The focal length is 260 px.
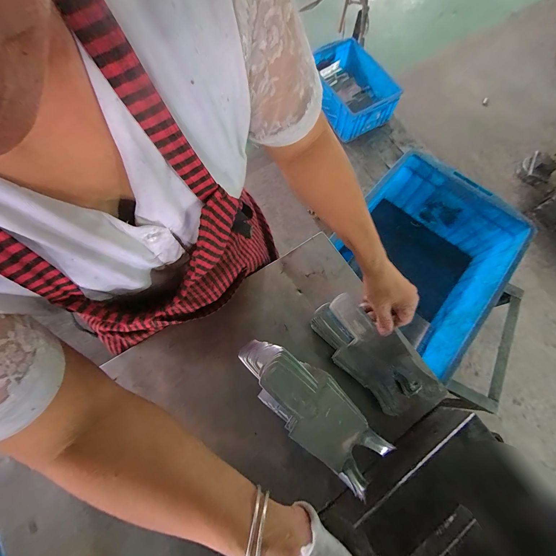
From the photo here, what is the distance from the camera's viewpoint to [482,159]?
162.2 centimetres

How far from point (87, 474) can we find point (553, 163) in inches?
82.14

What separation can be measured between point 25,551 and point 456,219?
3.069 feet

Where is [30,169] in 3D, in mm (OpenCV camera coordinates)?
(-143, -63, 152)

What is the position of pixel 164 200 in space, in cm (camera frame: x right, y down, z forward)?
(-9.0, -6.2, 20.9)

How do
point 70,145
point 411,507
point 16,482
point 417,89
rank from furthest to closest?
point 417,89, point 16,482, point 411,507, point 70,145

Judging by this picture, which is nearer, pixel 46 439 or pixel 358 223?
pixel 46 439

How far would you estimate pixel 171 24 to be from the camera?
14.6 centimetres

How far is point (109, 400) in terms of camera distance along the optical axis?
0.236 metres

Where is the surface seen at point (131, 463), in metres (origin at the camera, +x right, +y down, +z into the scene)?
(-0.119, 0.151, 0.214)

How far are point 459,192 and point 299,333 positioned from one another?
1.593 ft

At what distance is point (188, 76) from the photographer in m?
0.168

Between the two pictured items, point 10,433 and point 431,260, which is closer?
point 10,433

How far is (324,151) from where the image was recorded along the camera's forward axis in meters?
0.334

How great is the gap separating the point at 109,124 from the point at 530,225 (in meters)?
0.729

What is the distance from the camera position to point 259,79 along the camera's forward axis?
0.679 feet

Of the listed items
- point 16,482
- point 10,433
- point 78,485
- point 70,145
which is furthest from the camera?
point 16,482

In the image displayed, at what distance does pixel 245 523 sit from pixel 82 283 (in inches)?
9.23

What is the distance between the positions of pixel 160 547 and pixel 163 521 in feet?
0.660

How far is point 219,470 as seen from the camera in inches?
9.56

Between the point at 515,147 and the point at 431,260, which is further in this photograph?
the point at 515,147

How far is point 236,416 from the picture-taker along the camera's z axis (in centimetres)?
39.8

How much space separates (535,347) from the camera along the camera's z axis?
1183mm
